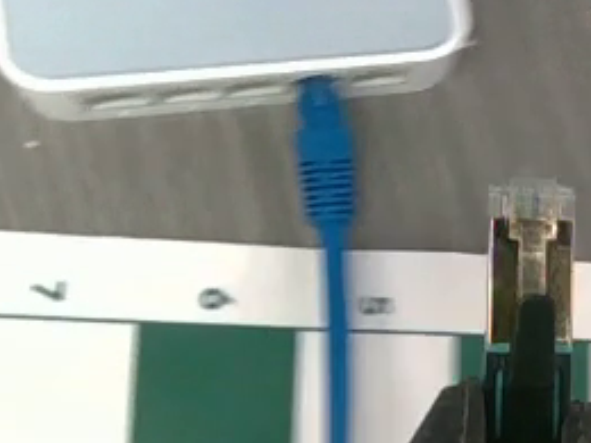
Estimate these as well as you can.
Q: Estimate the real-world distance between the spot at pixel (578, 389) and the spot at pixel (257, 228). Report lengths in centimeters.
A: 8.9 centimeters
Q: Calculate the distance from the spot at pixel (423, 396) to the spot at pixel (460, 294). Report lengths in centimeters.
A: 2.7 centimeters
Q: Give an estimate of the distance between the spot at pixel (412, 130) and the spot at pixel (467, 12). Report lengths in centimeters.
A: 3.6 centimeters
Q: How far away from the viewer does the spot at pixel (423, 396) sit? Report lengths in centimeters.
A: 23.8 centimeters
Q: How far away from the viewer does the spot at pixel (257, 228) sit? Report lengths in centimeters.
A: 24.9 centimeters
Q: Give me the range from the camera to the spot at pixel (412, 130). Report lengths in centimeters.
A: 25.4 centimeters
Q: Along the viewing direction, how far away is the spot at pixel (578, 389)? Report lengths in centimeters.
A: 23.9 centimeters
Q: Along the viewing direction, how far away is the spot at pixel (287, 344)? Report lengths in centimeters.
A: 24.2 centimeters
